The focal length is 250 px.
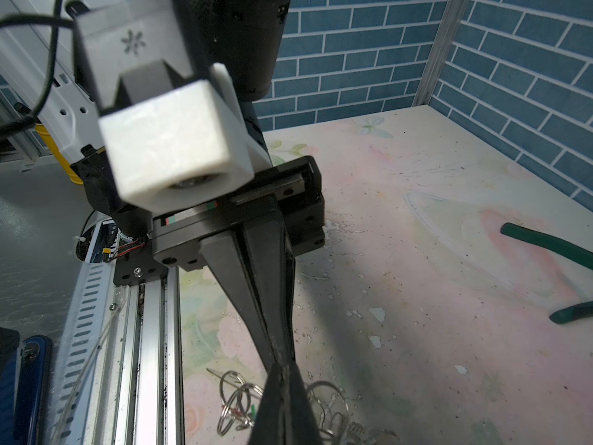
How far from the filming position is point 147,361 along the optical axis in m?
0.280

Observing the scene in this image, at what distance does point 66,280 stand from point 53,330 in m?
0.073

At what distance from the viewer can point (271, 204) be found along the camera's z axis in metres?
0.131

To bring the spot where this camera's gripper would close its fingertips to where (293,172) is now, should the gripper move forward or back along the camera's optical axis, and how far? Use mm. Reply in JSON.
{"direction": "forward", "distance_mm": 50}

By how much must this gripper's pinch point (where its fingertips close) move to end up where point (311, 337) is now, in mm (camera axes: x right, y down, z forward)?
(25, 79, 215)

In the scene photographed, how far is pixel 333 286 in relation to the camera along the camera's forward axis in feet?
1.170

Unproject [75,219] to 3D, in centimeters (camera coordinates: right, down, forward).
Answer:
(-38.9, -0.4, 41.7)

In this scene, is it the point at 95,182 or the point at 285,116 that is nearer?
the point at 95,182

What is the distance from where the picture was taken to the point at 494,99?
0.634 metres

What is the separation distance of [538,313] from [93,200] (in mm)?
591

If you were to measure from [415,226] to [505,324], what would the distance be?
0.557 ft

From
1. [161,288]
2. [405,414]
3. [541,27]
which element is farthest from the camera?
[541,27]

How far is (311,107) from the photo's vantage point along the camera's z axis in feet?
2.324

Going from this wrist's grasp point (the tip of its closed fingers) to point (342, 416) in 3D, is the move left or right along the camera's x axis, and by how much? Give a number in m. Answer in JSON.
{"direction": "right", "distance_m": 0.054}

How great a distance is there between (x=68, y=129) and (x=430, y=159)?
62.5 cm

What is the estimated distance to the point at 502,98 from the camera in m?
0.617

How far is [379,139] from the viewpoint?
62.6 cm

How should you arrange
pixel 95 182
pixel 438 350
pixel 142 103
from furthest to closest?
pixel 438 350
pixel 95 182
pixel 142 103

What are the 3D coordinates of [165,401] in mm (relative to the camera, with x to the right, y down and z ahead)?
(-143, 182, 257)

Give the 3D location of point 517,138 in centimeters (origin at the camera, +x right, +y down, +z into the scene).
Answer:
(49.1, -17.5, 60.3)

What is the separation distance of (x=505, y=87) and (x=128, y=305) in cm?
84.5

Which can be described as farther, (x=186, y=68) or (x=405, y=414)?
(x=405, y=414)

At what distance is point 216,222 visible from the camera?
0.421ft

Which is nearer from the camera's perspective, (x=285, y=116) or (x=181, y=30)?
(x=181, y=30)

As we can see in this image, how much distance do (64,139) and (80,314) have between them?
20.7 cm

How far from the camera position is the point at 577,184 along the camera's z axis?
52.1 cm

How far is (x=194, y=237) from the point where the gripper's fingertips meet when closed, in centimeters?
7.4
